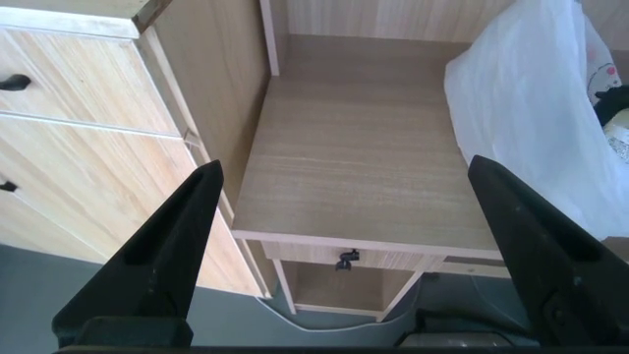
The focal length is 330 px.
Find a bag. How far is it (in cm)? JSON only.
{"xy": [532, 98], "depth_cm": 37.7}
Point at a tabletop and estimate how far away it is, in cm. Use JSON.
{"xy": [334, 98], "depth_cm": 58.8}
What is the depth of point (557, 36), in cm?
35.7
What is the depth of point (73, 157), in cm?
48.1
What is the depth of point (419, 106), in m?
0.58
